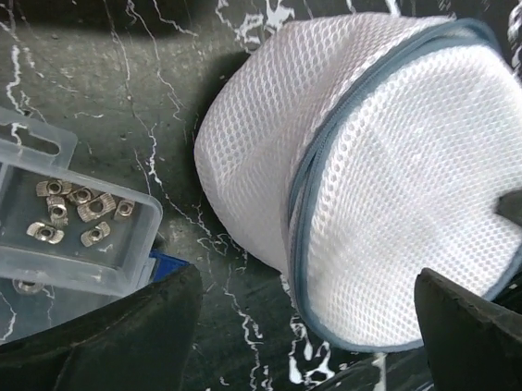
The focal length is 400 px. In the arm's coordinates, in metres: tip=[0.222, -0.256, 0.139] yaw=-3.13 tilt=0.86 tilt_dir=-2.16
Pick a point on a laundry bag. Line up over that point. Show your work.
Laundry bag: at (367, 142)
Where the gripper would land: (285, 262)
Gap right in the picture ≈ 0.035 m
Gap up in the picture ≈ 0.048 m
Picture right, in the arm's axes = (cos(yaw), sin(yaw)) = (cos(-3.13), sin(-3.13)) = (-1.000, -0.012)
Picture up, in the arm's axes = (-sin(yaw), cos(yaw)) = (0.012, -1.000)
Move = gap right × picture right + gap up × picture up = 0.035 × (-1.000, -0.012) + 0.048 × (0.012, -1.000) = (-0.034, -0.048) m
Target = tip + move = (0.222, -0.256) + (-0.034, -0.048) = (0.188, -0.304) m
Length of the move = √((-0.034)² + (-0.048)²) = 0.059 m
Lined up to begin with (within 0.02 m)? 0.059 ≥ 0.02, so no
